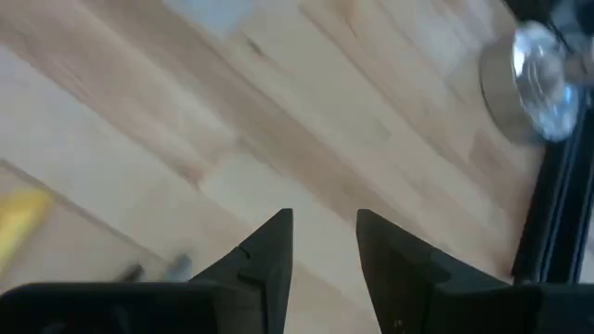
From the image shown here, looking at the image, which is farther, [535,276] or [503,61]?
[503,61]

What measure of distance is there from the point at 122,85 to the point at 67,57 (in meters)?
0.030

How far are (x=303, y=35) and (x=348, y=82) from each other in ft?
0.167

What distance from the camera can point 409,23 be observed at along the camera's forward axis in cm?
28.7

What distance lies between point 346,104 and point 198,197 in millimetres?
134

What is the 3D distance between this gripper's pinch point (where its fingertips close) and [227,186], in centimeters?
9.9

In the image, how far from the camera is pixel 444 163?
0.917 ft

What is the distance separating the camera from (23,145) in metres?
0.149

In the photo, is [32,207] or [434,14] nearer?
[32,207]

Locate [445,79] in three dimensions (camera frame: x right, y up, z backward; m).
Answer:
(0.146, 0.090, -0.299)

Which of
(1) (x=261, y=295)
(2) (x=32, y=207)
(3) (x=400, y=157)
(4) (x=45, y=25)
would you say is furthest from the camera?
(3) (x=400, y=157)

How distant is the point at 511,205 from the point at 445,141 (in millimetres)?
111

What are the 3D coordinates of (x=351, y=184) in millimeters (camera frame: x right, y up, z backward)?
(40, -11, -231)

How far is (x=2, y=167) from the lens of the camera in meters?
0.144

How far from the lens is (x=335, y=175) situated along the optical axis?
8.92 inches

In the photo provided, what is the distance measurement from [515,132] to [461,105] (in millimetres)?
76

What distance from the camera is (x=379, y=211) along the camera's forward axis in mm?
239

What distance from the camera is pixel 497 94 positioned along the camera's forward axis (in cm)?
31.3

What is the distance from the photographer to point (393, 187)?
0.249 metres

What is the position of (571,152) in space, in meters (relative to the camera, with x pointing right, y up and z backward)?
(0.316, 0.020, -0.346)

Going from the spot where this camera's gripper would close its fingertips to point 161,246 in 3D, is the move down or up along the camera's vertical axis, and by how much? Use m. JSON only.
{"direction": "down", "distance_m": 0.025}

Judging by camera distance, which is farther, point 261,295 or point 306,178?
point 306,178

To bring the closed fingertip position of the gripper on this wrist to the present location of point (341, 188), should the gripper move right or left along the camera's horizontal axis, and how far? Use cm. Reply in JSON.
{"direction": "right", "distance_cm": 2.1}

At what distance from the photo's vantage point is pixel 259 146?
20.4 centimetres

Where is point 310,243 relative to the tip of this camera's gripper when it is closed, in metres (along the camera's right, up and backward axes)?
(-0.002, -0.032, -0.100)

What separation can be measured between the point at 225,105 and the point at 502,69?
288 millimetres

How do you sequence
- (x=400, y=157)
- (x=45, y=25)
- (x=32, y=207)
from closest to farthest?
(x=32, y=207), (x=45, y=25), (x=400, y=157)
